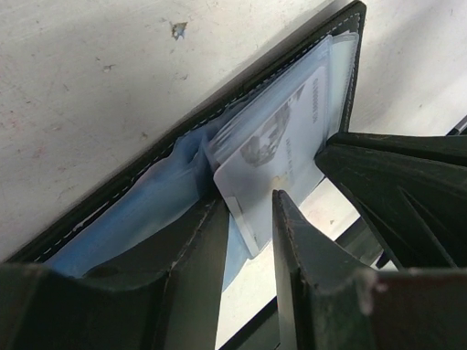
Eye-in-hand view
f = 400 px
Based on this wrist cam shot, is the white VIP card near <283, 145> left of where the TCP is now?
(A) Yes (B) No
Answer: (B) No
